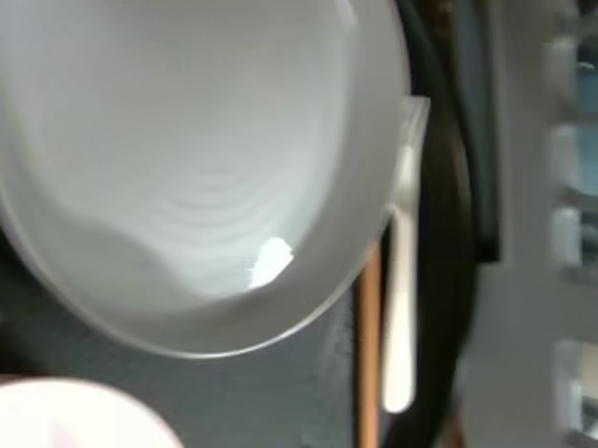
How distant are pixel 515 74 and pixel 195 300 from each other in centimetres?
18.9

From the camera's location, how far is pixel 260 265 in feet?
0.884

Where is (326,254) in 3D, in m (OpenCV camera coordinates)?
(0.012, 0.014, 0.284)

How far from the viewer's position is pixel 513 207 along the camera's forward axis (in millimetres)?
335

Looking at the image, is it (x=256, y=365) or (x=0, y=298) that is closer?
(x=0, y=298)

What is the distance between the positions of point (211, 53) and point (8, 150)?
0.287 feet

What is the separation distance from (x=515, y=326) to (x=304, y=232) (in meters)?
0.143

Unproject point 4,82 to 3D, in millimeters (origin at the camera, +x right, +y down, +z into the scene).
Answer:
(-93, -45, 195)

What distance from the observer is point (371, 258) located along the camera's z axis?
0.311 m

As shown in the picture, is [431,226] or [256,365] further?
[431,226]

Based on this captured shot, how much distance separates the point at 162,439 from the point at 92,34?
0.449ft

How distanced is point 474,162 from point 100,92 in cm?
20.3

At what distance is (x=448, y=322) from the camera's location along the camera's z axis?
14.00 inches

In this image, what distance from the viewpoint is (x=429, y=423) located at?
0.344m

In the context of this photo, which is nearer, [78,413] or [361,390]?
[78,413]

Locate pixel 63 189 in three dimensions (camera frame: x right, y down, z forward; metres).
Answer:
(-0.081, -0.012, 0.211)

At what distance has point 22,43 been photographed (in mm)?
198

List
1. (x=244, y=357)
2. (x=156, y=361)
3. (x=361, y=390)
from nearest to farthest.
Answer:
1. (x=156, y=361)
2. (x=244, y=357)
3. (x=361, y=390)

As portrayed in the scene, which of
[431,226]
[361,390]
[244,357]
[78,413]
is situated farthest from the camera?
[431,226]

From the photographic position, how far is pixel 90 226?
21.8 cm

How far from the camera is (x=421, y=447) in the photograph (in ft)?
1.113

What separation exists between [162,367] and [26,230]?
8.0 cm

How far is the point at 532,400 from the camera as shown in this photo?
1.171ft
